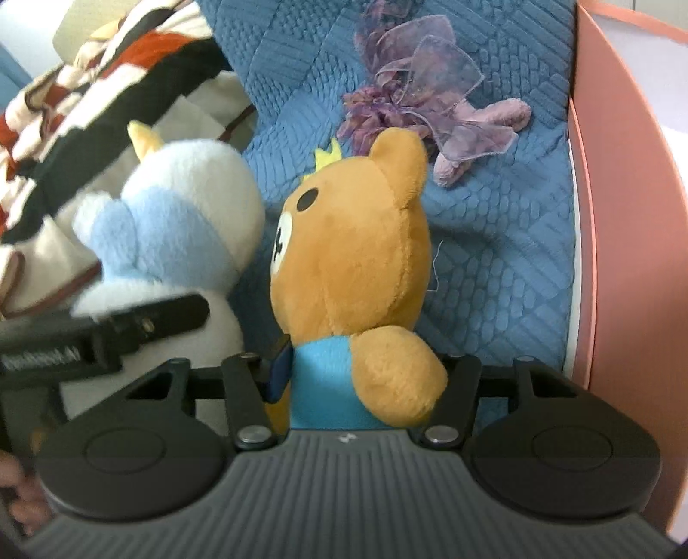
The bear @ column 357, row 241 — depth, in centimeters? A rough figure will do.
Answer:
Its depth is about 11 centimeters.
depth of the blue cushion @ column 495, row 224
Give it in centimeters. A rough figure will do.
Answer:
Somewhere near 20 centimeters.
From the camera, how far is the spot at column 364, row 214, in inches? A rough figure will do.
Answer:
Estimated at 4 inches.
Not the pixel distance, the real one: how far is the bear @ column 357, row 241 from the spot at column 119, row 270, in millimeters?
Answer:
My estimate is 131 millimeters.
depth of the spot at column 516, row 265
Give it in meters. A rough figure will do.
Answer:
Close to 0.18 meters.
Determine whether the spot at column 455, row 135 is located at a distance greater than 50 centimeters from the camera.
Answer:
no
